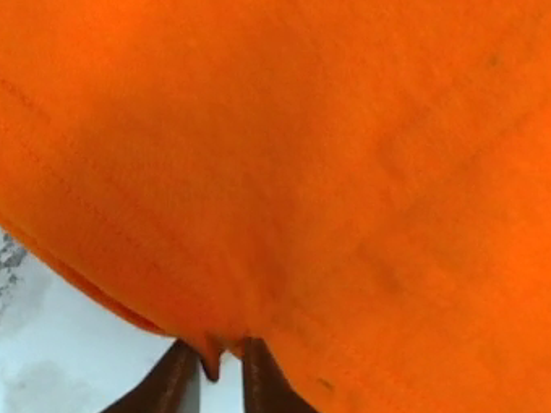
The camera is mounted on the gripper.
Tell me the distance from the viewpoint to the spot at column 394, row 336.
~0.154 m.
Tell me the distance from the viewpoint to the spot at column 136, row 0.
~0.133 m.
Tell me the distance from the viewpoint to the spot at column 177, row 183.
~0.146 m.
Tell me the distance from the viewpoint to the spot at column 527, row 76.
~0.135 m.
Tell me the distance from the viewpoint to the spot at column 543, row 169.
~0.141 m.
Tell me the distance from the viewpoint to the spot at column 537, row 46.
~0.132 m.
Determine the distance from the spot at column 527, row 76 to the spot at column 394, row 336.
~0.065 m.
